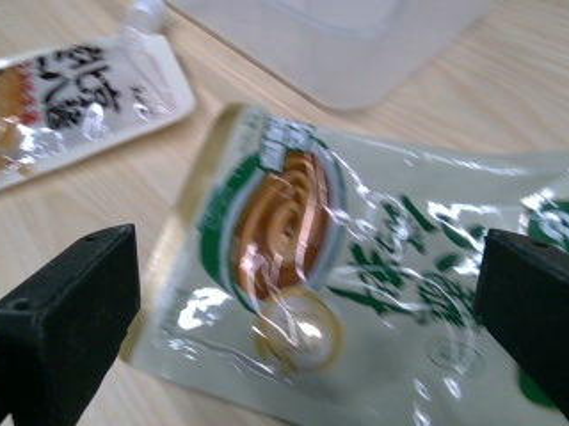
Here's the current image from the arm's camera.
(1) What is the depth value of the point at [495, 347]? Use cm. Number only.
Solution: 13.0
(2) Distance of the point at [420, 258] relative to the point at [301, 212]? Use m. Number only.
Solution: 0.046
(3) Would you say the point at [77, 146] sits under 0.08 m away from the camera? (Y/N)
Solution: N.
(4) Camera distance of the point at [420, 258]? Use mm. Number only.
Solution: 142
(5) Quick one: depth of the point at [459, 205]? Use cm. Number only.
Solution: 14.8
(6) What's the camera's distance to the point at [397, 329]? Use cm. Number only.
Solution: 13.2
